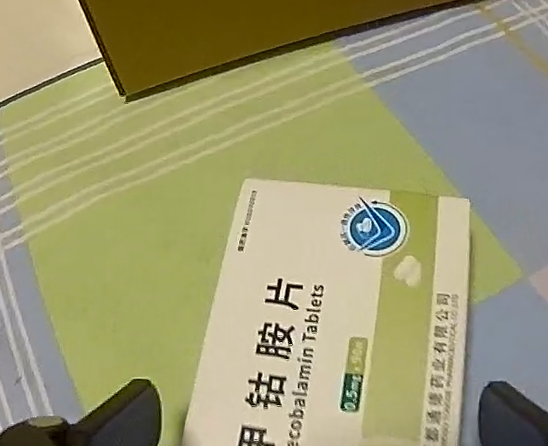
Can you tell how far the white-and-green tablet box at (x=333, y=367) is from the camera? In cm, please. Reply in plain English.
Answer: I'd estimate 15.8 cm.
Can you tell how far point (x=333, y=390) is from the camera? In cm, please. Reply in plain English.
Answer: I'd estimate 15.5 cm.
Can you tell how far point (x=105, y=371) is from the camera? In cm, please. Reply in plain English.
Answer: I'd estimate 19.1 cm.
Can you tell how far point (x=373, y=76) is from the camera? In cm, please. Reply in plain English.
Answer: I'd estimate 24.2 cm.
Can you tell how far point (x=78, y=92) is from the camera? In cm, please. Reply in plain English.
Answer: I'd estimate 25.4 cm.
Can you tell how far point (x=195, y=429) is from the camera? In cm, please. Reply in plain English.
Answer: I'd estimate 15.3 cm.
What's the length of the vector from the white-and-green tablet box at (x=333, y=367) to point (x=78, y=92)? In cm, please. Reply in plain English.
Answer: Roughly 16.4 cm in a straight line.
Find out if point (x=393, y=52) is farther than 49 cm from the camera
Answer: no
